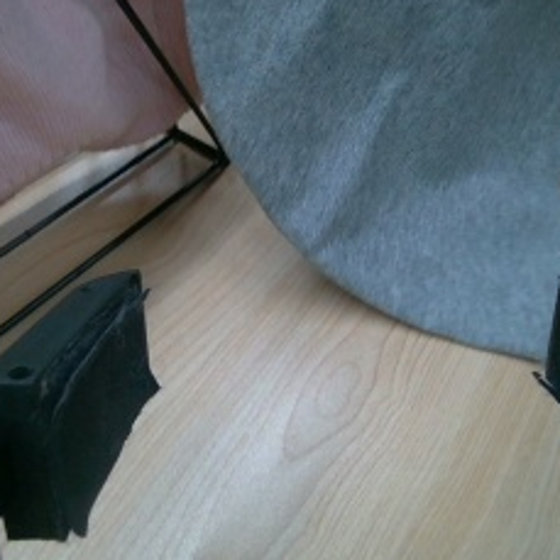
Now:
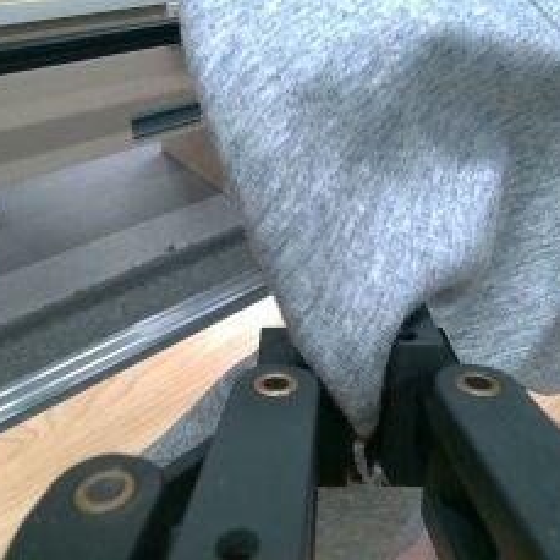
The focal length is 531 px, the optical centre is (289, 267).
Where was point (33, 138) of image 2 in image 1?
out of view
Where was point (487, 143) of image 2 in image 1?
out of view
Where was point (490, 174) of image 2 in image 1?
out of view
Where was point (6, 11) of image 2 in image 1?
out of view
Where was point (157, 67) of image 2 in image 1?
out of view
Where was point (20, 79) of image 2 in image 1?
out of view
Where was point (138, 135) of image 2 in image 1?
out of view
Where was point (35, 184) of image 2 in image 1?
out of view
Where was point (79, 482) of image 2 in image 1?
on the gripper
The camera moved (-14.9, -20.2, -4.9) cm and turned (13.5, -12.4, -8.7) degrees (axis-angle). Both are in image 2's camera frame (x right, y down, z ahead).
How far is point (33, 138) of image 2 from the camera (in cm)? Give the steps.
Match in image 1: out of view, so can't triangulate
Depth by eye ~ 124.0 cm
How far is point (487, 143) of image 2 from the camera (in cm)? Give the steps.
Match in image 1: out of view, so can't triangulate
Depth by eye ~ 9.4 cm
